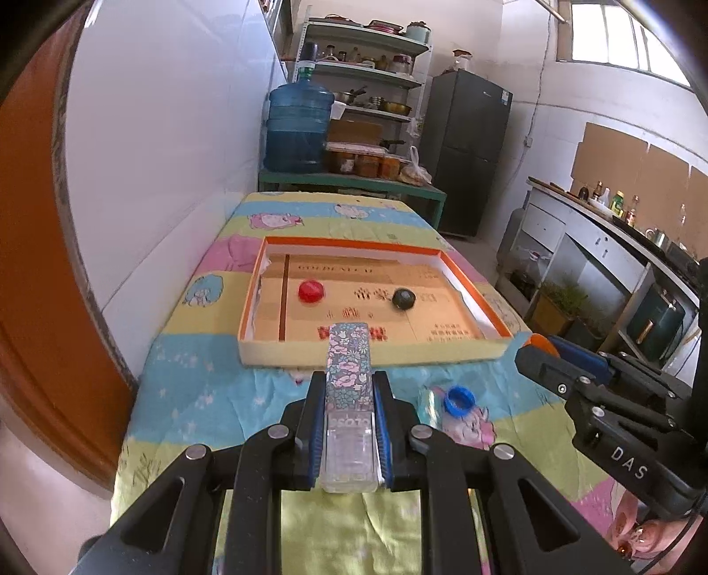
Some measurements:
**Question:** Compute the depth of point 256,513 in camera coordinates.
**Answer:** 43mm, roughly.

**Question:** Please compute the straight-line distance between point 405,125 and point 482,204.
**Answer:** roughly 956mm

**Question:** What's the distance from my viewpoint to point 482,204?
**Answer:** I'd say 2071mm.

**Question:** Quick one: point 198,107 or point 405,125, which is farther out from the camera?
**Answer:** Point 405,125 sits farther back.

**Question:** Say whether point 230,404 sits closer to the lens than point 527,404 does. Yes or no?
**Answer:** Yes

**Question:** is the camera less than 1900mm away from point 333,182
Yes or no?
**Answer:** Yes

